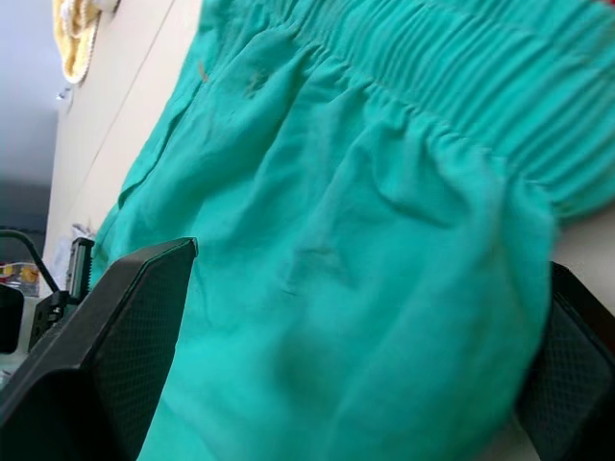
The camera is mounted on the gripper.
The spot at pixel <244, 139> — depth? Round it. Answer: Its depth is about 13 centimeters.
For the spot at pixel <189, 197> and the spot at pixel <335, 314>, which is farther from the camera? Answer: The spot at pixel <189, 197> is farther.
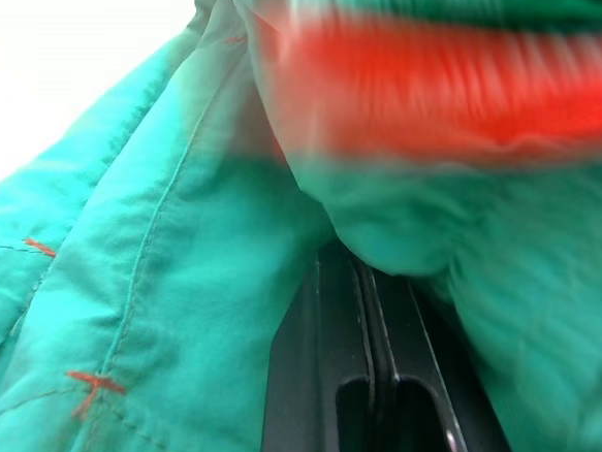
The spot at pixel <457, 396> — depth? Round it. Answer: Its depth is about 6 centimeters.
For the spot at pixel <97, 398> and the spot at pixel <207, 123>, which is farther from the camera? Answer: The spot at pixel <207, 123> is farther.
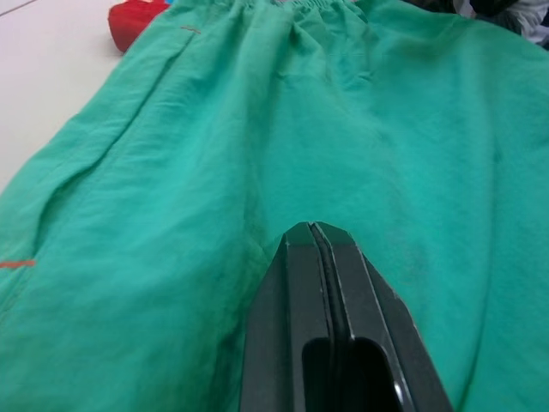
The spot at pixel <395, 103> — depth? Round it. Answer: Its depth is about 15 centimeters.
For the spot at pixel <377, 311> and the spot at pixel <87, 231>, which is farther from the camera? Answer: The spot at pixel <87, 231> is farther.
